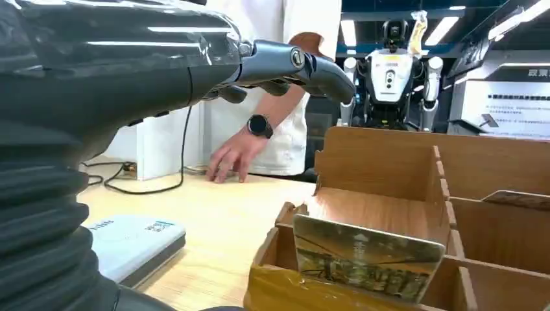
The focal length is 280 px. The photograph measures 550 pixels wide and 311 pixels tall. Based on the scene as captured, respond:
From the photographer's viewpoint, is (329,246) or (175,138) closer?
(329,246)

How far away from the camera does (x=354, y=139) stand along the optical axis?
0.26m

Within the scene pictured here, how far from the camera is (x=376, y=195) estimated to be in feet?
0.87

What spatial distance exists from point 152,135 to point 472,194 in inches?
20.75

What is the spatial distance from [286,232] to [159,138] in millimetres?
485

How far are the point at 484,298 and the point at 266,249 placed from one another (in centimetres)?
11.0

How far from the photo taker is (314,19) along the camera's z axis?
2.046 feet

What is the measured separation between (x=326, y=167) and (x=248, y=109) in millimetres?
482

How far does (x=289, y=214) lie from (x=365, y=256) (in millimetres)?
81

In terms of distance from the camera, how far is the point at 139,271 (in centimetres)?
21.9

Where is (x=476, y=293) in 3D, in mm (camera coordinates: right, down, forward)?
(100, 67, 138)

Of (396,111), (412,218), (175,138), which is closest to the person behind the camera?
(412,218)

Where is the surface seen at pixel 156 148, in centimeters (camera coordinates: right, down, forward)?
(-23.8, -2.0, 57.0)

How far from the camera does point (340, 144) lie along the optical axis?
26.7 cm

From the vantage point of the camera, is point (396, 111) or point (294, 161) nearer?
point (294, 161)

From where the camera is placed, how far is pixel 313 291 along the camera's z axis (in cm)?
13.2

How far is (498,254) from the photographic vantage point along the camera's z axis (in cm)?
17.6

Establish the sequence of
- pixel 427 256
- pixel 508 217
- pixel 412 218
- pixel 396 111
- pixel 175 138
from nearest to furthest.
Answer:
1. pixel 427 256
2. pixel 508 217
3. pixel 412 218
4. pixel 175 138
5. pixel 396 111

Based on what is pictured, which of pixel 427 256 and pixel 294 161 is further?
pixel 294 161

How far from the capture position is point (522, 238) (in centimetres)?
17.0

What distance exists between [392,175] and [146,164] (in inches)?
18.15

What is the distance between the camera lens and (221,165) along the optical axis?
1.915ft

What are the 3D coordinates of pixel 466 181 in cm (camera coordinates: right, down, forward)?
(16.4, 2.0, 23.9)
